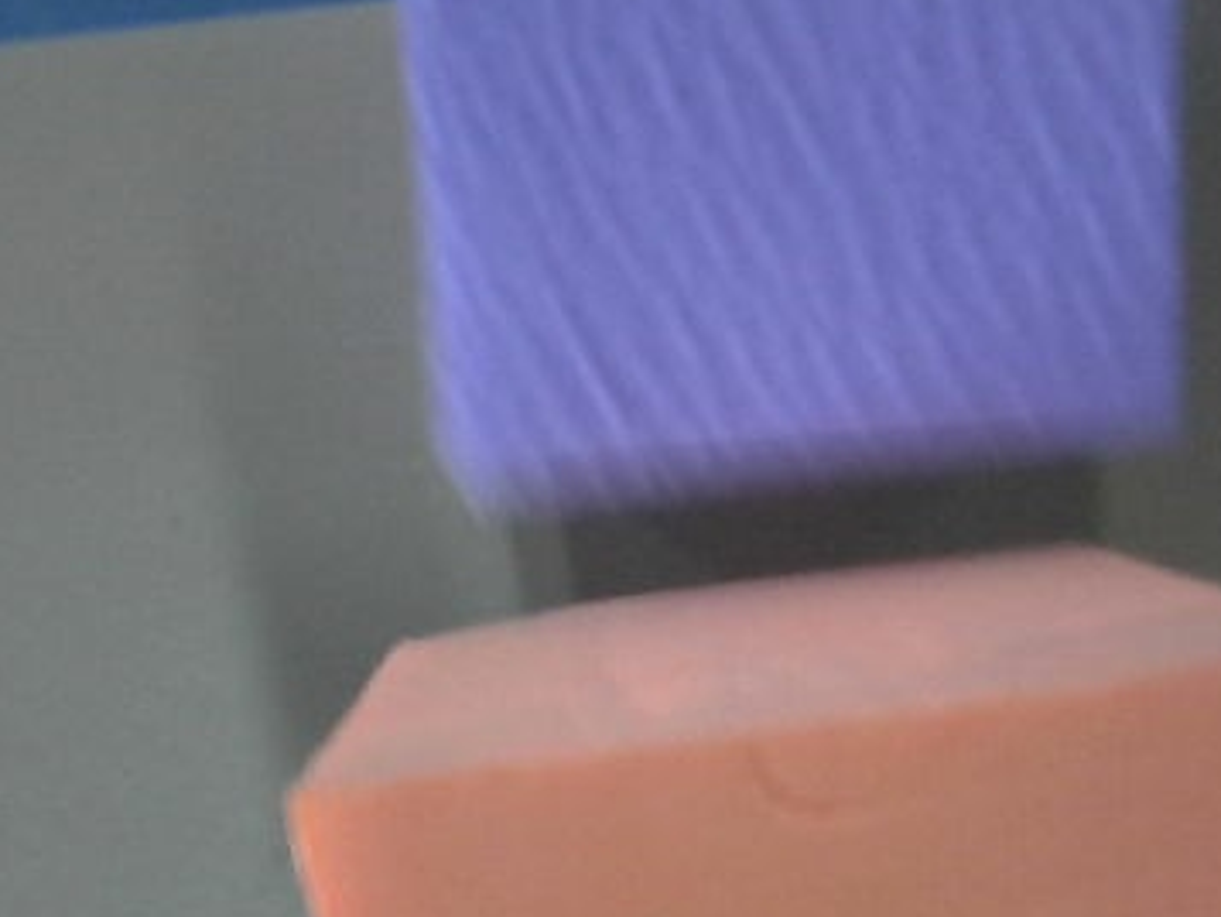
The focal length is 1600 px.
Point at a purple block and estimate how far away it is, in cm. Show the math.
Location: (802, 141)
Endpoints: (422, 186), (1178, 186)
Size in pixels = 1178 - 422 = 756 px
Real size ≈ 6.2 cm
Depth = focal length · real size / size in pixels = 1600 · 6.2 / 756 = 13.1 cm
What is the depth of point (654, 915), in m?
0.09
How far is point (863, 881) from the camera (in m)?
0.09
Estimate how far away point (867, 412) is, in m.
0.14
